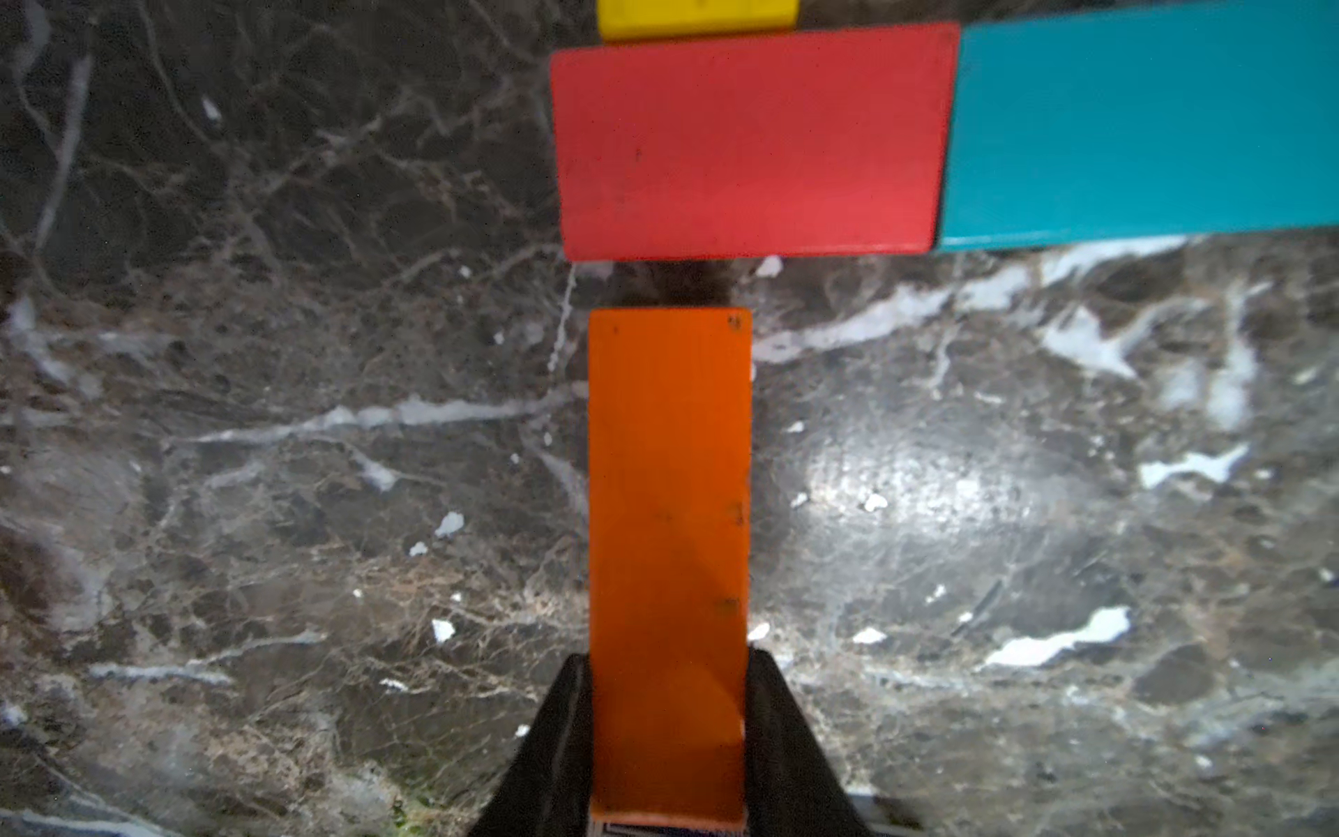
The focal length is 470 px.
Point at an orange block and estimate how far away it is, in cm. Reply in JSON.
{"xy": [671, 393], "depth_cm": 8.0}
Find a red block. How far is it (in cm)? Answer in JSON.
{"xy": [769, 144], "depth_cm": 7.2}
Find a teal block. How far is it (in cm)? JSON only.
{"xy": [1155, 120], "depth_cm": 6.7}
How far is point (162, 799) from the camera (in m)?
0.155
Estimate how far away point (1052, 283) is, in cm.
8.7
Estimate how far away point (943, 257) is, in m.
0.088
